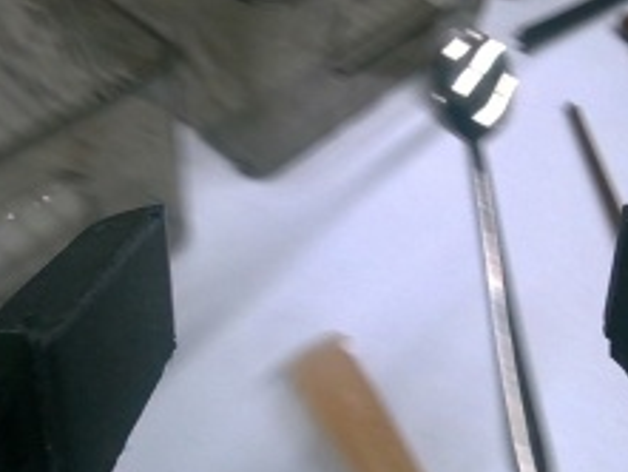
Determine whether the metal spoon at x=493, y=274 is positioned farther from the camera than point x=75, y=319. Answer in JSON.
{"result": true}

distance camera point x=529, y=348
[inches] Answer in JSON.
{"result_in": 7.9}

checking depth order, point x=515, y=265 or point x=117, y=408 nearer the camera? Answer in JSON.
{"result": "point x=117, y=408"}

